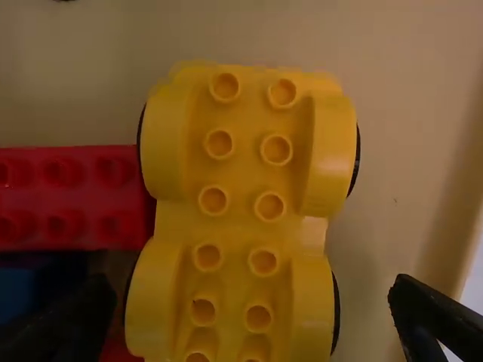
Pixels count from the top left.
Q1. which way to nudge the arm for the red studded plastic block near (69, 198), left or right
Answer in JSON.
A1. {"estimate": "left"}

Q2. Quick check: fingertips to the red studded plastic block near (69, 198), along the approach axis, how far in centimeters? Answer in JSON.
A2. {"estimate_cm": 0.6}

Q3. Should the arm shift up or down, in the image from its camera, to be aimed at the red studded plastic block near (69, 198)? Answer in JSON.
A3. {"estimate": "up"}

